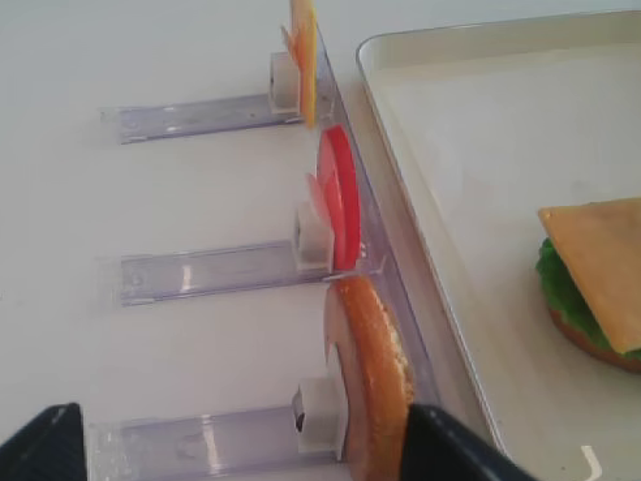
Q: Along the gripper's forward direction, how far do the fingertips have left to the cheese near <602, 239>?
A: 211 mm.
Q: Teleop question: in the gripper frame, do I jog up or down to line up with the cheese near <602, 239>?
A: Down.
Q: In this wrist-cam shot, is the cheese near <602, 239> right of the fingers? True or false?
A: True.
